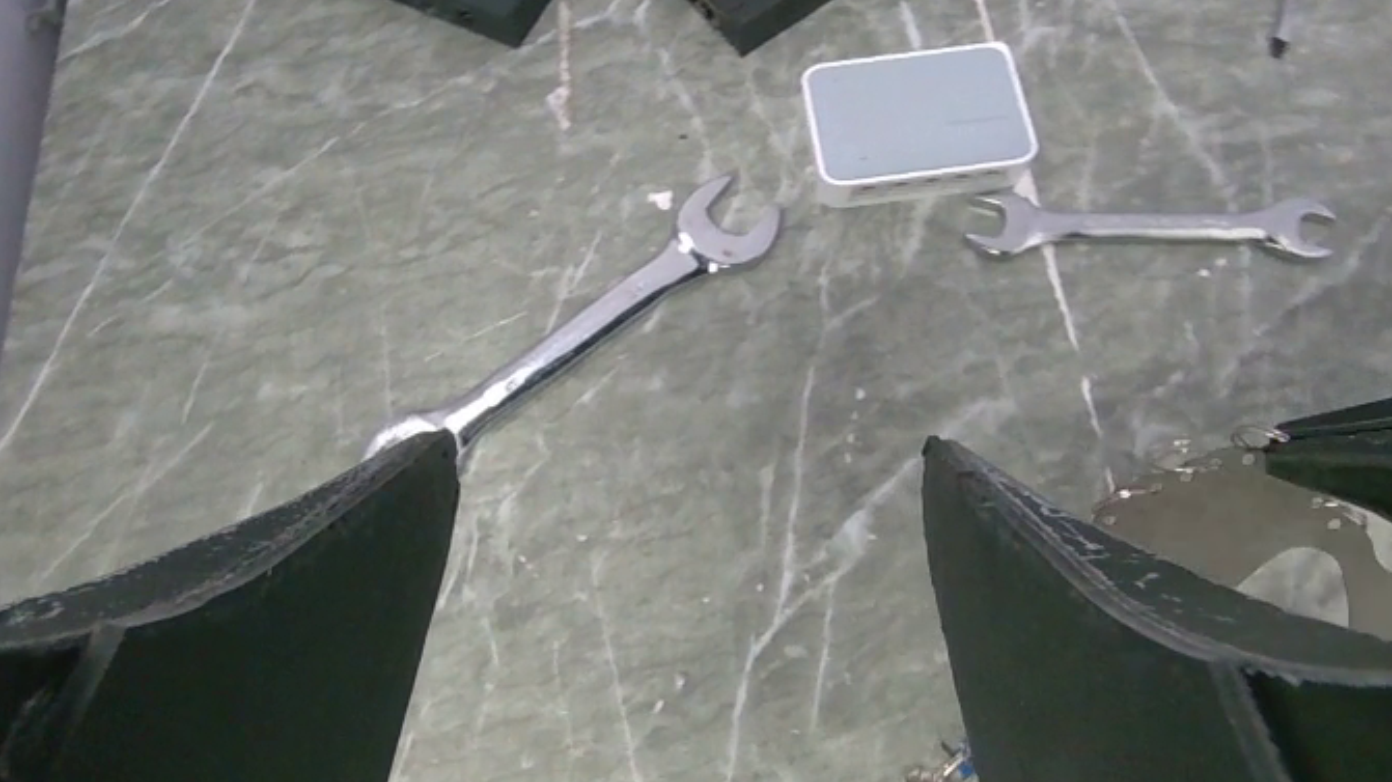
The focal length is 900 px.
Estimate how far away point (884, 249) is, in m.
0.426
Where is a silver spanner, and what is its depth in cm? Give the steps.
Position in the image: (1034, 227)
Endpoints: (1003, 222), (1299, 227)
Span in the image = √((1299 - 1003)² + (227 - 222)²) = 296 px
Real span ≈ 13.9 cm
Distance from the camera = focal length × real span / span in the image = 900 × 13.9 / 296 = 42.3 cm
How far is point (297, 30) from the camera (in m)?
0.485
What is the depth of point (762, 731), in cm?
35.5
